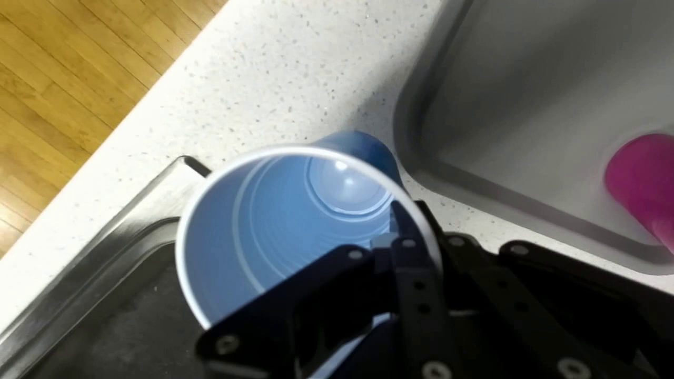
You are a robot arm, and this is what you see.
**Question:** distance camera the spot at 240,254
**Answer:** 7.1 inches

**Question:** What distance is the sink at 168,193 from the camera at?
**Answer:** 11.6 inches

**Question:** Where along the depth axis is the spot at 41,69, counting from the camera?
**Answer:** 42.4 inches

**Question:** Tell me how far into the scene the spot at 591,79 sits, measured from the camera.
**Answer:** 10.3 inches

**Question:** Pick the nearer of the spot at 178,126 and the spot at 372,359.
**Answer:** the spot at 372,359

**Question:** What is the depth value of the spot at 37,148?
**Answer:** 46.3 inches

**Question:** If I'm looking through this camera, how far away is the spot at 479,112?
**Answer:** 10.6 inches

